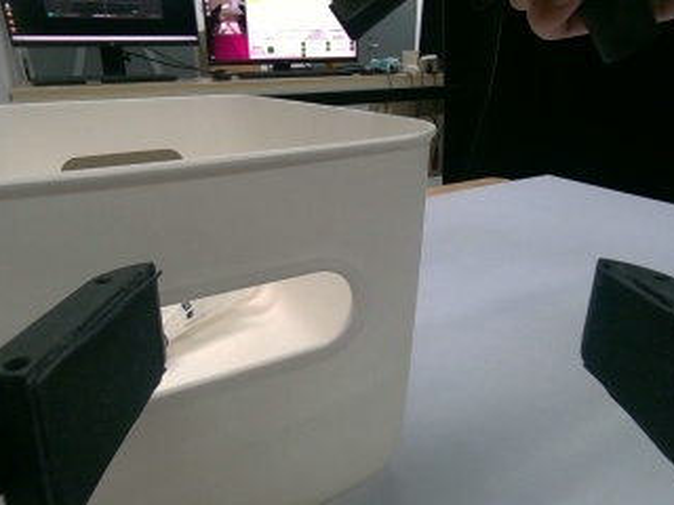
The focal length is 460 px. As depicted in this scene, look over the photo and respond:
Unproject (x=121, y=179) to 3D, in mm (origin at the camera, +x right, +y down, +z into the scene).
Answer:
(-49, -16, 101)

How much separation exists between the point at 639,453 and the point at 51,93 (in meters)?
1.428

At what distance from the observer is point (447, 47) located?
155.5cm

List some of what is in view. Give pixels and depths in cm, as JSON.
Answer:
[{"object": "monitors", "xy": [285, 30], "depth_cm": 173.3}]

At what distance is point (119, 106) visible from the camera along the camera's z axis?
315mm

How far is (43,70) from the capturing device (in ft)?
6.107

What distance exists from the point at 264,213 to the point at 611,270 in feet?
0.265

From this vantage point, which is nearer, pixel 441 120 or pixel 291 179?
pixel 291 179

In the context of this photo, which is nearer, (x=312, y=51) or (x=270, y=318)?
(x=270, y=318)

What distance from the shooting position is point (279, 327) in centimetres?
30.2

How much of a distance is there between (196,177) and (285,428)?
0.091 metres

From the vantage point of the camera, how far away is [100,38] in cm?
149.2

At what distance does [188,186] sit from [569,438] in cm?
21.3

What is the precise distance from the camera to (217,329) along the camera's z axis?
0.303m

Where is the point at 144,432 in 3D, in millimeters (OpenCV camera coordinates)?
(-54, 51, 127)

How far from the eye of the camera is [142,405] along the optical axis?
8.0 centimetres

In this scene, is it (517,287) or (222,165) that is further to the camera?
(517,287)

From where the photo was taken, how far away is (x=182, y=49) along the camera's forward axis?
1984mm
